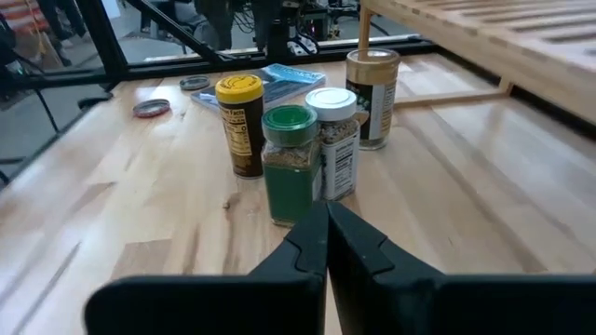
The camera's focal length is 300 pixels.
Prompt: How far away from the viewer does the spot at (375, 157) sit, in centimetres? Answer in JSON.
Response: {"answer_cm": 36.9}

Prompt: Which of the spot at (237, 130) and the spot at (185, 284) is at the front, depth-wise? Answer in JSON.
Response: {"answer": "spot at (185, 284)"}

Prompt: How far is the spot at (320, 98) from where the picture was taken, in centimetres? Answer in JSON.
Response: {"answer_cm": 26.6}

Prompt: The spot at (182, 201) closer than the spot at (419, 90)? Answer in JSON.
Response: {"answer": true}

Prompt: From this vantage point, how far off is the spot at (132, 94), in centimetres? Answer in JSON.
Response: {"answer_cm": 59.3}

